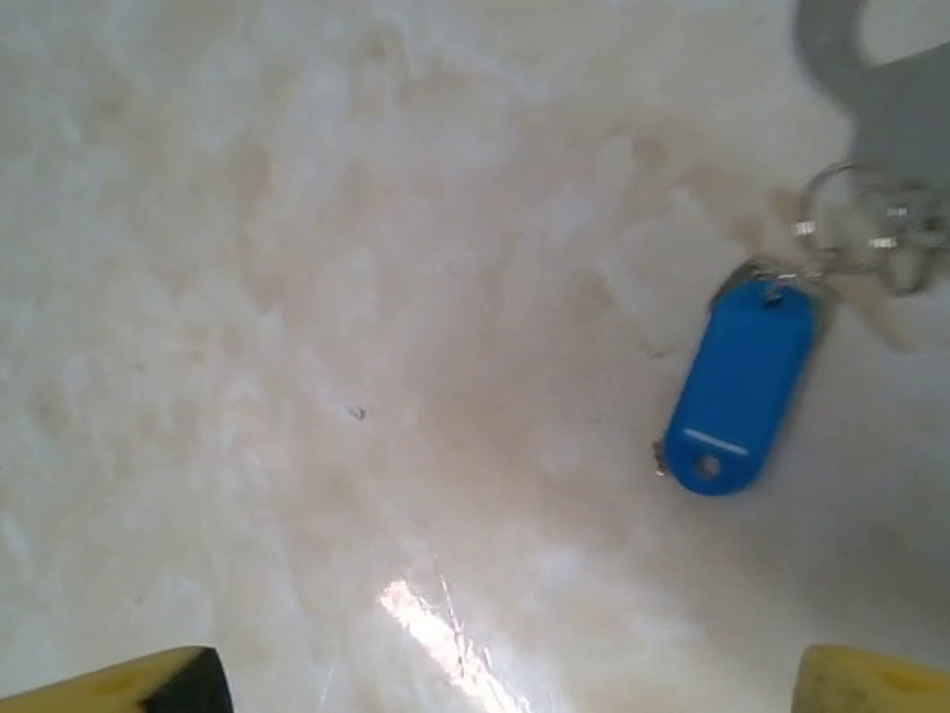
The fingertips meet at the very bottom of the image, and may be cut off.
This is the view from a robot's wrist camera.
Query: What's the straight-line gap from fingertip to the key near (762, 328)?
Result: 9.7cm.
